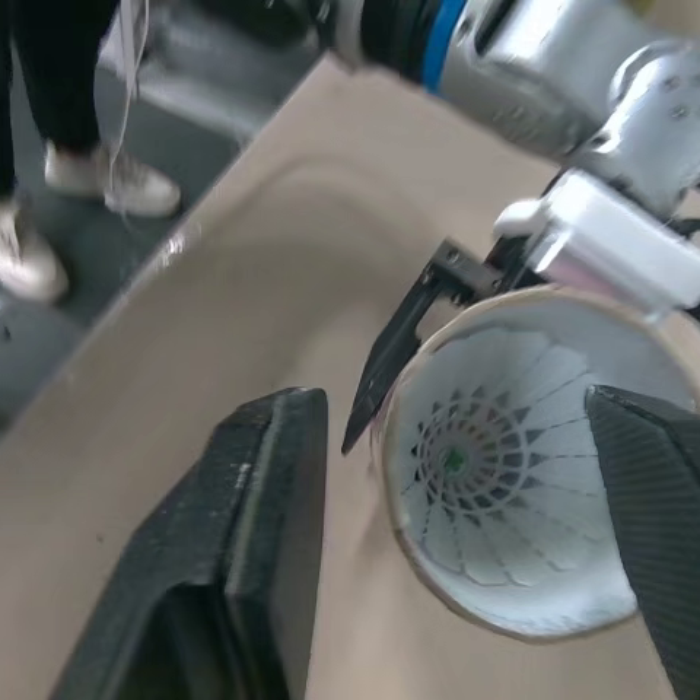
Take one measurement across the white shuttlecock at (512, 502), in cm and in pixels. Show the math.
True span ≈ 7.5 cm
Edges: (478, 620), (573, 295)
Span in pixels = √((573 - 478)² + (620 - 295)²) = 339 px
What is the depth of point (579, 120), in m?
0.213
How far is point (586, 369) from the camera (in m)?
0.153
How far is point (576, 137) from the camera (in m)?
0.219
